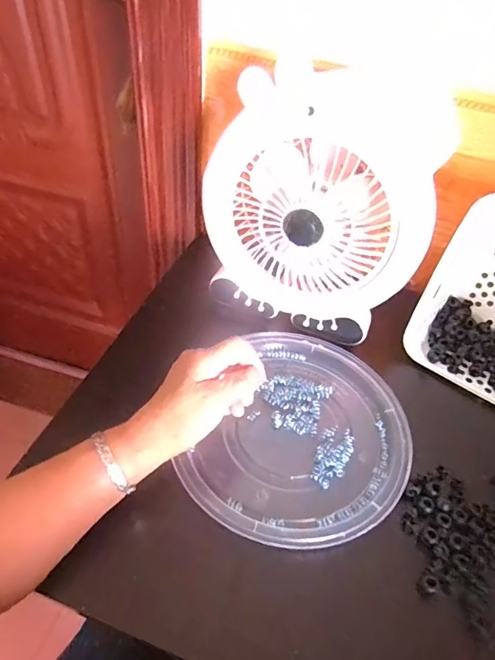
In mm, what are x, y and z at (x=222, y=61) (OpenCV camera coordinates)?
(-29, -317, 545)

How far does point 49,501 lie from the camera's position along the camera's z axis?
1.119 feet

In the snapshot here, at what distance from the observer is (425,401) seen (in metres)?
0.557

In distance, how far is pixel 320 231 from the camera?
47.3 centimetres

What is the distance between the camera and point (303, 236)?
0.482 metres

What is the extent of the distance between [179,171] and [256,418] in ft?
1.213

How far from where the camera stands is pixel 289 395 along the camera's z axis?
1.615 feet

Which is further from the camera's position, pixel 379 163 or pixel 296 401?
pixel 296 401

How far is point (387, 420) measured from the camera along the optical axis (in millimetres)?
479

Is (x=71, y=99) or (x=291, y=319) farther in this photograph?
(x=71, y=99)

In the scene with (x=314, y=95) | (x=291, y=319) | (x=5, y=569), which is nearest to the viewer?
(x=5, y=569)

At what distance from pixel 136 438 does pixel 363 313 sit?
30.7 centimetres

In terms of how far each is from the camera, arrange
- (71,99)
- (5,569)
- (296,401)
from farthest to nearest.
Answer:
(71,99), (296,401), (5,569)

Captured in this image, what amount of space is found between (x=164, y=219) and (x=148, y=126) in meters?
0.141

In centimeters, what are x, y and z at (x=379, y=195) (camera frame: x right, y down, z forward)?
(13.0, -13.2, 45.0)

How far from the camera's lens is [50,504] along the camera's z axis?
34.0 centimetres

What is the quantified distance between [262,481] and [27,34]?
2.580ft

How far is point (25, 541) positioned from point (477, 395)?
47.5 cm

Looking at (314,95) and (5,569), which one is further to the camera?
(314,95)

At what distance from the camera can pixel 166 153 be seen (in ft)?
2.055

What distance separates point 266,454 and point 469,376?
0.869ft

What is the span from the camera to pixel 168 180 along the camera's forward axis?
0.657 m

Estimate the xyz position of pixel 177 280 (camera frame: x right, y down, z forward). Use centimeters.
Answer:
(-11.2, -8.0, 73.6)
